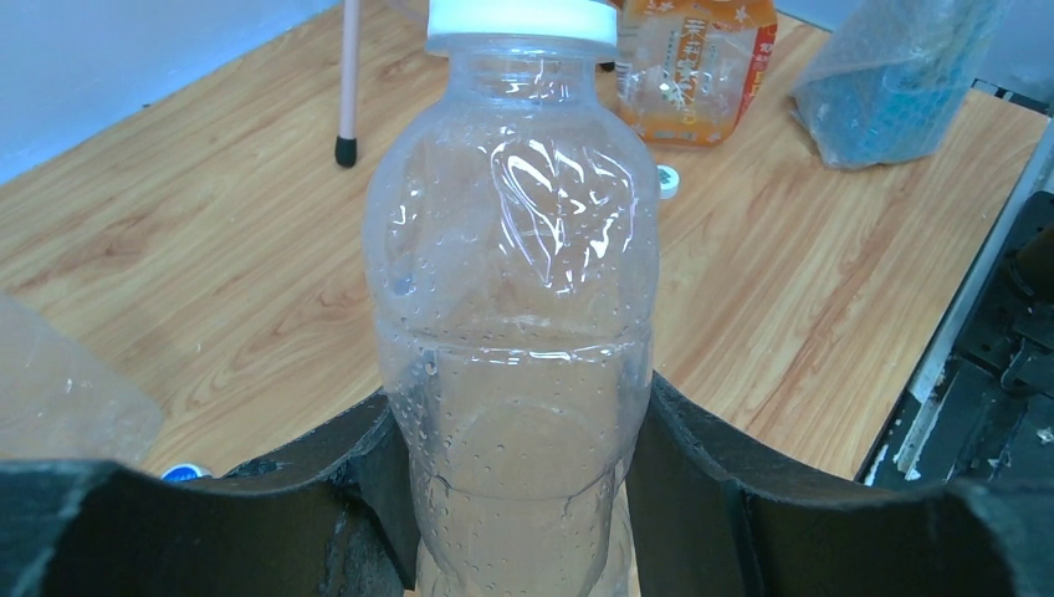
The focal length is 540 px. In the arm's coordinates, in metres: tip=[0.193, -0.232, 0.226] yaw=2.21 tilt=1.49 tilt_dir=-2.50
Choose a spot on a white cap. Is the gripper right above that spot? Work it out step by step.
White cap: pixel (591, 27)
Where the gripper would land: (531, 366)
Offset right in the image ≈ 0.013 m
Offset up in the image ≈ 0.005 m
Image right, in the arm's axes = (cos(yaw), sin(yaw)) = (cos(2.21), sin(2.21)) = (-0.597, 0.803)
Image up, in the arm's axes = (-sin(yaw), cos(yaw)) = (-0.803, -0.597)
Move = offset right × image right + offset up × image up = 0.013 × (-0.597, 0.803) + 0.005 × (-0.803, -0.597) = (-0.012, 0.007) m
New position = tip + move = (0.193, -0.232) + (-0.012, 0.007) = (0.181, -0.225) m
Length of the move = √((-0.012)² + 0.007²) = 0.014 m
Lined up (within 0.02 m)? 0.014 < 0.02, so yes
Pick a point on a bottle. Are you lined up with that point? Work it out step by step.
Bottle: pixel (510, 226)
Where the gripper would land: (531, 366)
Offset right in the image ≈ 0.001 m
Offset up in the image ≈ -0.020 m (measured in the arm's xy plane; from this camera angle, the point appears above the landing spot)
Image right, in the arm's axes = (cos(yaw), sin(yaw)) = (cos(2.21), sin(2.21)) = (-0.597, 0.803)
Image up, in the arm's axes = (-sin(yaw), cos(yaw)) = (-0.803, -0.597)
Move = offset right × image right + offset up × image up = 0.001 × (-0.597, 0.803) + (-0.020) × (-0.803, -0.597) = (0.015, 0.013) m
New position = tip + move = (0.193, -0.232) + (0.015, 0.013) = (0.208, -0.219) m
Length of the move = √(0.015² + 0.013²) = 0.01985 m
Lined up (within 0.02 m)? 0.01985 < 0.02, so yes
